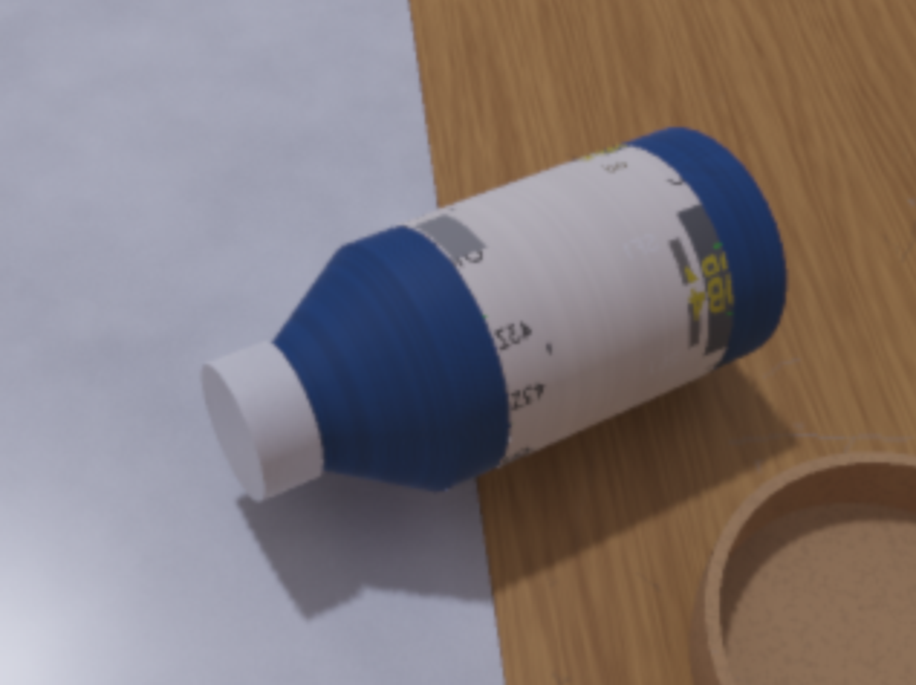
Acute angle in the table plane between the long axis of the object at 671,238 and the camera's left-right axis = 31°
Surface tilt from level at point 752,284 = 57°
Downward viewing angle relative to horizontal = 52°
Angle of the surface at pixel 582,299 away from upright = 56°
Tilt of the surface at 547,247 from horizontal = 8°
